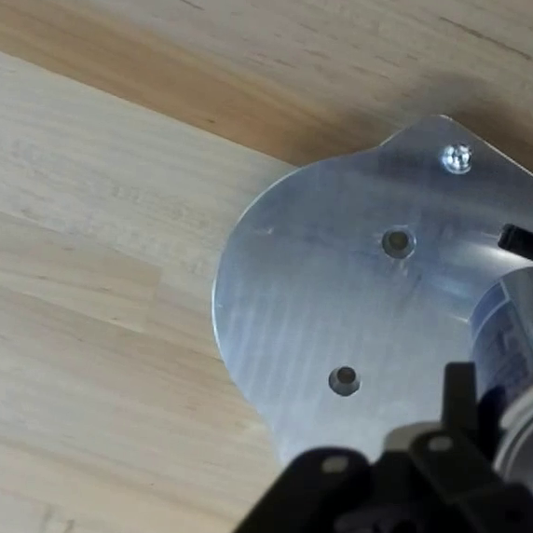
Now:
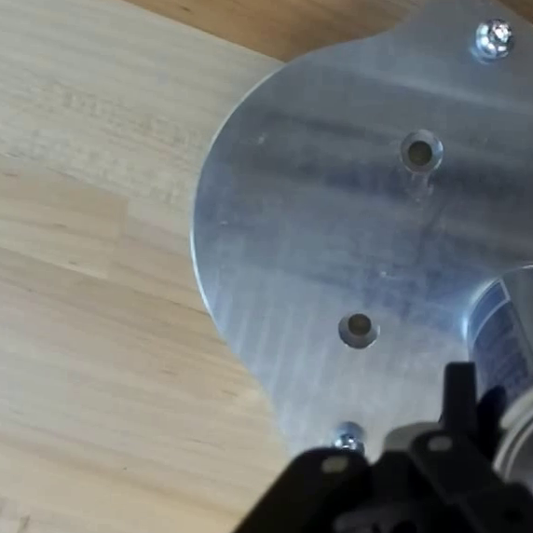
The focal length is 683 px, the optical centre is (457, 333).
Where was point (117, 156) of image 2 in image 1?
[154, 236]
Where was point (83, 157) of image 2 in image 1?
[127, 237]
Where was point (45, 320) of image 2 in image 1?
[91, 363]
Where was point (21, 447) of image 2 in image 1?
[69, 464]
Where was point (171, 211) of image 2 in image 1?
[196, 281]
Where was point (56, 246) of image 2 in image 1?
[102, 306]
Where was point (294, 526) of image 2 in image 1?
on the gripper
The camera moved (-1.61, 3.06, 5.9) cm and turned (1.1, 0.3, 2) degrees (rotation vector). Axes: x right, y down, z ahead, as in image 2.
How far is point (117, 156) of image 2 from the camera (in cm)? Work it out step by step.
In image 1: (154, 236)
Lens distortion: small
Corrected for the turn = (154, 236) rotated by (-1.1, -0.3, -2) degrees = (147, 260)
Shift in y = 260 - 156 = 104 px
Pixels from centre = 260 - 333 = -73 px
Depth = (focal length * move down - pixels from centre * move ahead) / shift = (683 * 3.06 - (-73) * 5.9) / 104 = (2089.98 - (-430.7)) / 104 = 2520.68 / 104 = 24.2 cm
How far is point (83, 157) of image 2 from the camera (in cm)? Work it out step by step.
In image 1: (127, 237)
Lens distortion: small
Corrected for the turn = (127, 237) rotated by (-1.1, -0.3, -2) degrees = (120, 262)
Shift in y = 262 - 157 = 105 px
Pixels from centre = 262 - 333 = -71 px
Depth = (focal length * move down - pixels from centre * move ahead) / shift = (683 * 3.06 - (-71) * 5.9) / 105 = (2089.98 - (-418.9)) / 105 = 2508.88 / 105 = 23.9 cm
